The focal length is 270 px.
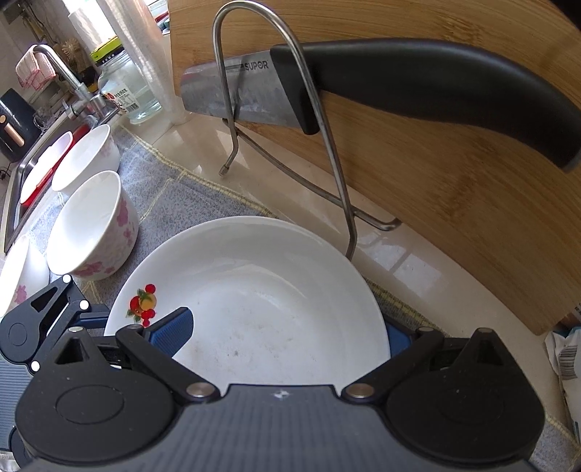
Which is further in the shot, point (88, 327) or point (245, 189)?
point (245, 189)

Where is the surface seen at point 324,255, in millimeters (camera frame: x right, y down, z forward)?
(22, 3, 135)

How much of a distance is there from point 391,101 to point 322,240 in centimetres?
7.6

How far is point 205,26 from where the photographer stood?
5.81 inches

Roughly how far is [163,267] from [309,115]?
134 millimetres

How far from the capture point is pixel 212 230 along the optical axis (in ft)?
0.545

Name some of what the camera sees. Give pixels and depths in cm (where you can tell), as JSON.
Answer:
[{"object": "wire rack", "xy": [327, 145]}, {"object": "plate", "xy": [261, 291], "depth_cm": 17.2}, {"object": "faucet", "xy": [61, 69]}]

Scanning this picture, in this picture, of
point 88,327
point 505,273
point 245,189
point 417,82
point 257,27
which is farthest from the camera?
point 245,189

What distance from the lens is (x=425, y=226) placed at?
4.33 inches

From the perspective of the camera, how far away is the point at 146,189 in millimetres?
257

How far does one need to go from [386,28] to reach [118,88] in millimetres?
384

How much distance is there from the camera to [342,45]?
0.077 meters

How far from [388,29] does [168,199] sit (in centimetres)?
22.8

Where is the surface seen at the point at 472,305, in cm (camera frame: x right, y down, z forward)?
(12.2, 3.6, 13.8)

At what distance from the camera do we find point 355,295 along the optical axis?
0.397ft

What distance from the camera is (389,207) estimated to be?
0.122 meters

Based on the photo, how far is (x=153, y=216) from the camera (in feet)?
0.777

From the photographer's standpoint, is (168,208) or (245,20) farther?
(168,208)
